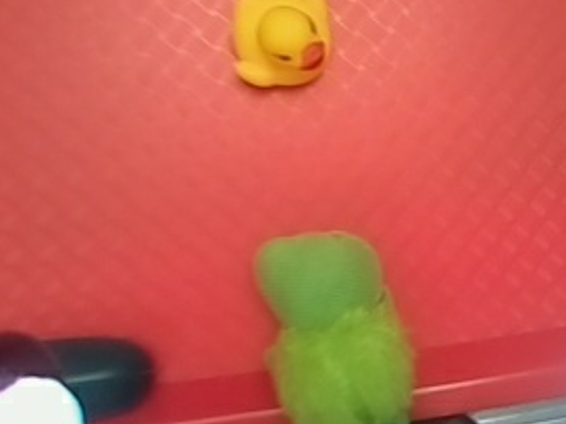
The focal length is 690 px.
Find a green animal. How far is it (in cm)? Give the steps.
Location: (336, 350)
Endpoints: (274, 374), (407, 341)
Size in pixels = sqrt((407 - 274)^2 + (374 - 341)^2) = 137 px
Actual size: about 4.0 cm
Distance from the camera = focal length * actual size / size in pixels = 690 * 4.0 / 137 = 20.1 cm
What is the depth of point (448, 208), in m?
0.232
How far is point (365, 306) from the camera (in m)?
0.200
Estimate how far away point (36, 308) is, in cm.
22.2
